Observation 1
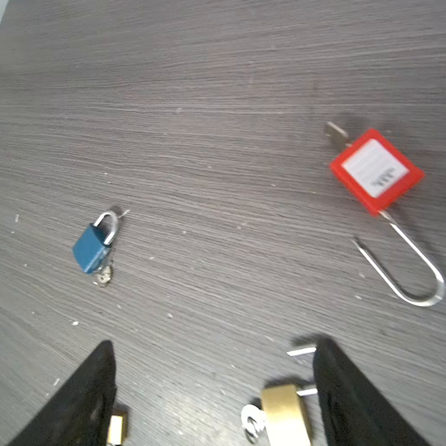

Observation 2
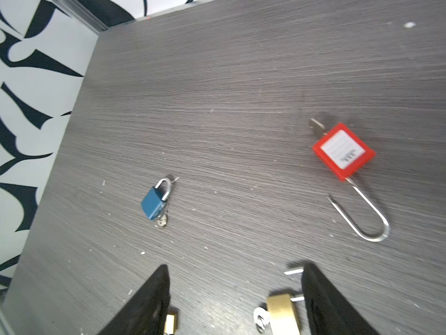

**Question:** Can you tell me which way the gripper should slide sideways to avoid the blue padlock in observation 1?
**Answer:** right

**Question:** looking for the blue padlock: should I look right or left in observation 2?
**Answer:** left

